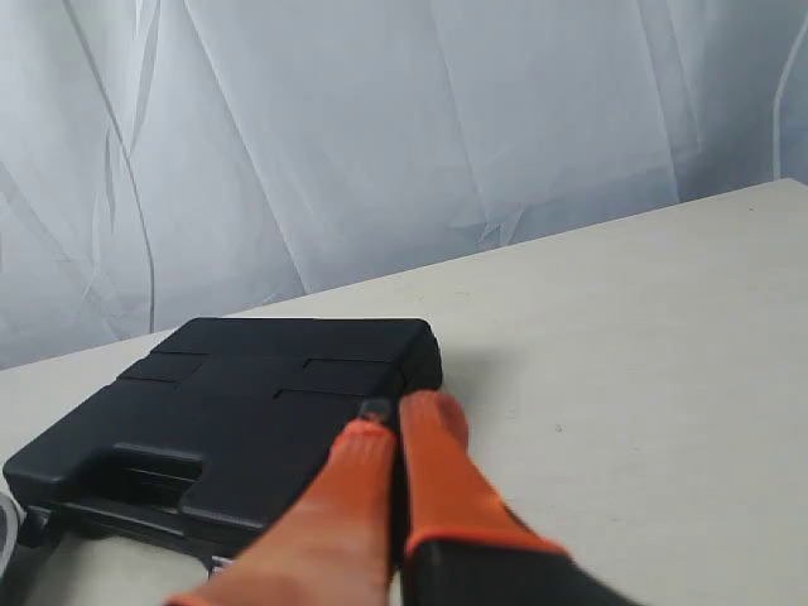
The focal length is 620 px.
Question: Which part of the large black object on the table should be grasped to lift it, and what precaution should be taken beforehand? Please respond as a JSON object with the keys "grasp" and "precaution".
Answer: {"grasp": "handle", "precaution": "ensure that it is securely closed"}

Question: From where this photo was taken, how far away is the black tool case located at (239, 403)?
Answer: About 41.4 centimetres.

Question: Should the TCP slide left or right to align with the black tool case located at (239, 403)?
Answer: Easy: left.

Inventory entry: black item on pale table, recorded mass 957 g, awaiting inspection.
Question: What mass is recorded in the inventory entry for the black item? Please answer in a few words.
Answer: 957 g

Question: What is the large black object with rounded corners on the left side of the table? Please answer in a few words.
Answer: A hard plastic carrying case

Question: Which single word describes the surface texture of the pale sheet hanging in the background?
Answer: Wrinkled

